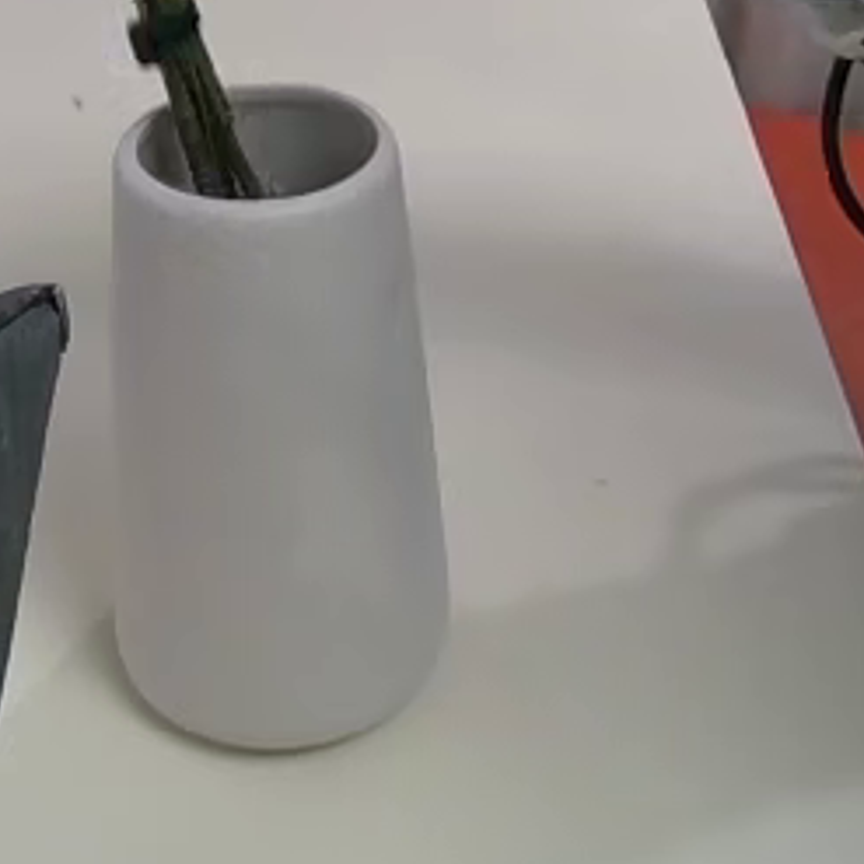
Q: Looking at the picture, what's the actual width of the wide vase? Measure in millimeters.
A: Roughly 69 mm
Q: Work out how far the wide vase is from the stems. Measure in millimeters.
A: Roughly 75 mm
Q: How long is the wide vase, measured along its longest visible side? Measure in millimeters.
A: Roughly 152 mm
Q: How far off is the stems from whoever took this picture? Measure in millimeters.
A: Roughly 274 mm
